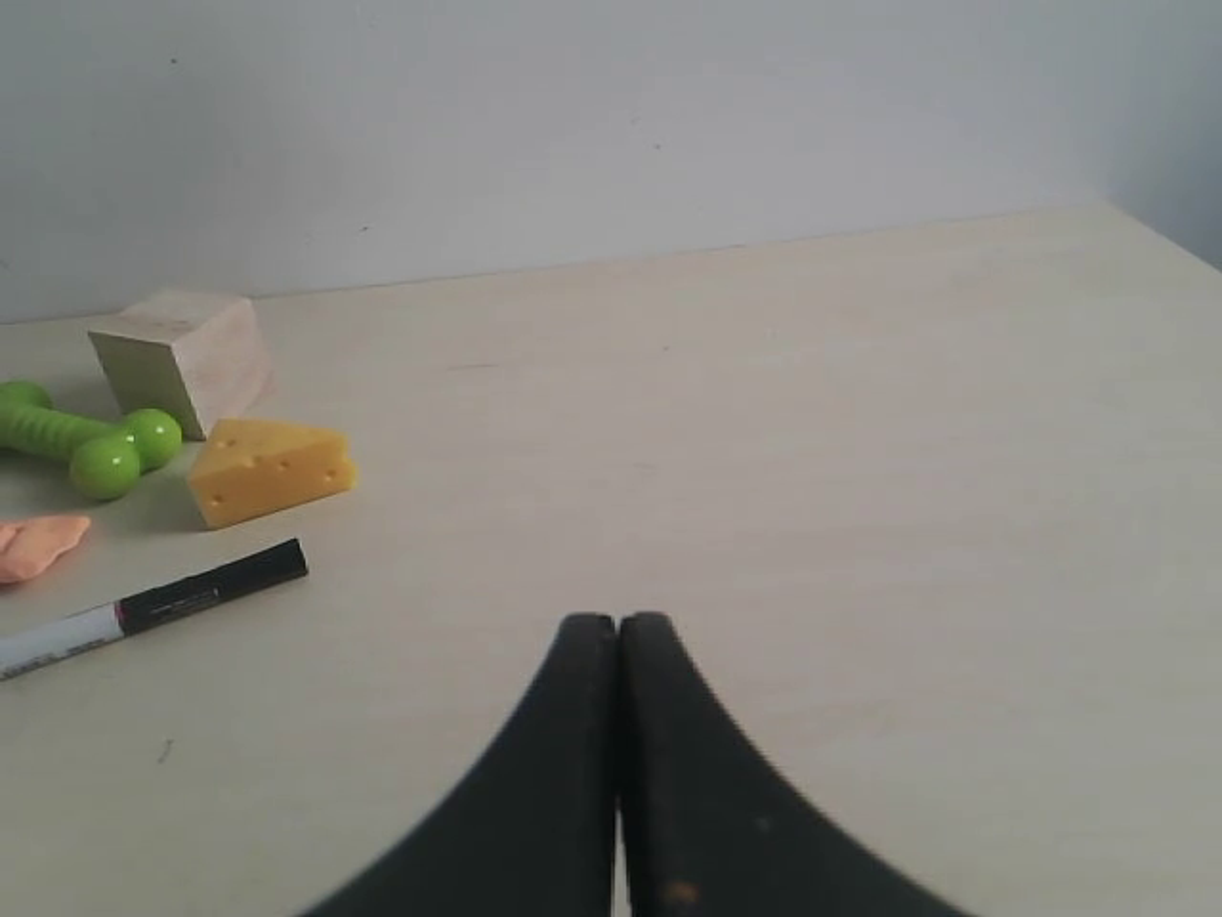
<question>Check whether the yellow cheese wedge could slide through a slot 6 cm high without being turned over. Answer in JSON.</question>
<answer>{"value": true}</answer>
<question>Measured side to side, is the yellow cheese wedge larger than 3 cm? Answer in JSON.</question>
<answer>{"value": true}</answer>
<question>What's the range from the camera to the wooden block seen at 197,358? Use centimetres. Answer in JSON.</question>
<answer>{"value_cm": 50.4}</answer>
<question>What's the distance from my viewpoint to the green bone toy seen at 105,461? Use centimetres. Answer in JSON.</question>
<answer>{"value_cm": 46.4}</answer>
